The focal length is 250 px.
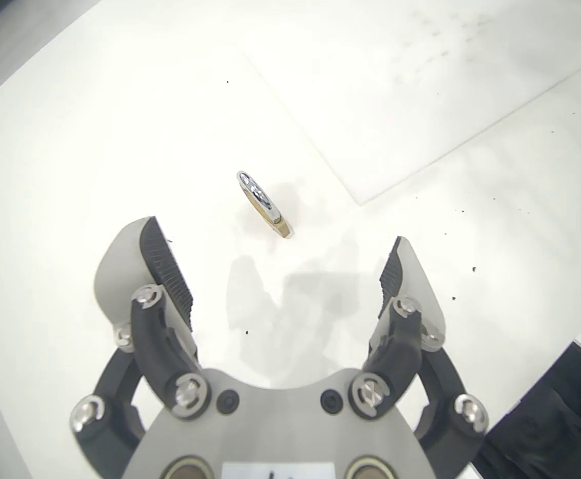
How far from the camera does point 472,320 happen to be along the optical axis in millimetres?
173

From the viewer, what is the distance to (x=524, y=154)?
0.187 metres

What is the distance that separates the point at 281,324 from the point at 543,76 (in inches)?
12.27

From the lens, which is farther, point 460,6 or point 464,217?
point 460,6

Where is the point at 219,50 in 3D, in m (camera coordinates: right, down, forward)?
(-0.071, -0.189, 0.233)

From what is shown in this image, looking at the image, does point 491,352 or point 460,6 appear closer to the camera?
point 491,352

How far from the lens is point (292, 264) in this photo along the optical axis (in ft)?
0.631

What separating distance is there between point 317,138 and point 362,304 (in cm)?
13.9

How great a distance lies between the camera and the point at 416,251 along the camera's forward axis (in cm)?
18.4

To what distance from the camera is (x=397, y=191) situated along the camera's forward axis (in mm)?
193

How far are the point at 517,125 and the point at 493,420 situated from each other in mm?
226

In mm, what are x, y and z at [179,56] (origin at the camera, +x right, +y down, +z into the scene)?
(-114, -188, 237)

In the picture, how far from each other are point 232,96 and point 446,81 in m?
0.190

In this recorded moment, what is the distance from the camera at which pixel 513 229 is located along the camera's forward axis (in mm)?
180

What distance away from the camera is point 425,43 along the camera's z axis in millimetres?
210

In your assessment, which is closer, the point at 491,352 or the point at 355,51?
the point at 491,352

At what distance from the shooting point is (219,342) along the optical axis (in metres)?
0.189

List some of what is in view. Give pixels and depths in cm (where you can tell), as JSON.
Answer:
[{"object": "lock", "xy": [264, 204], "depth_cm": 14.3}, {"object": "thin clear sheet", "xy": [428, 87]}]
